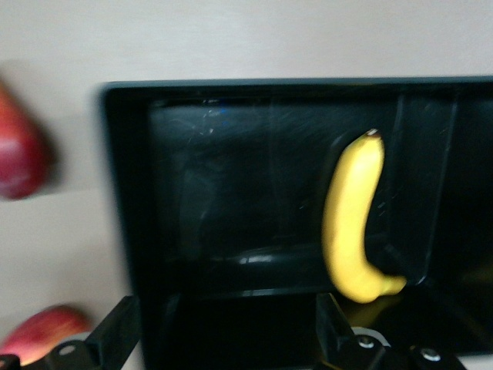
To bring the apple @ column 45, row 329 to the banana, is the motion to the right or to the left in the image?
right
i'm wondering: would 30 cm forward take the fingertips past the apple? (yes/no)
yes
